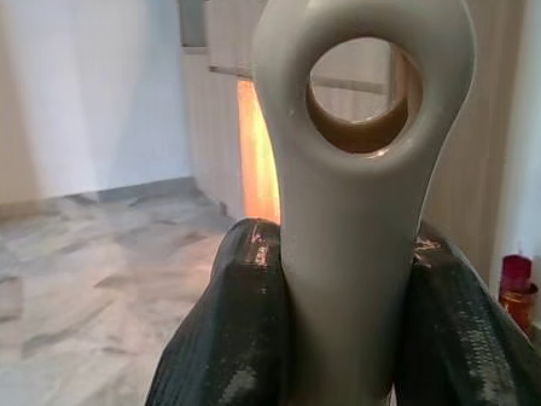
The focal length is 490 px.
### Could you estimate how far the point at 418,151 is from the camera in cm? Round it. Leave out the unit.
6

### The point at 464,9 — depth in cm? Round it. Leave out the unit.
6

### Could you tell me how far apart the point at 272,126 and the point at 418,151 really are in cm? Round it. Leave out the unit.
2

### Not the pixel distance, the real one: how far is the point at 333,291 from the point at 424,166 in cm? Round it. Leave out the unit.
2

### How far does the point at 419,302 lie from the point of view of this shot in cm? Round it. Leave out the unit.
7

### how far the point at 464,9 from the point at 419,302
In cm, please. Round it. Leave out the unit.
4

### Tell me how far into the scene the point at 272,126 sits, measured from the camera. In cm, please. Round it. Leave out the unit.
7

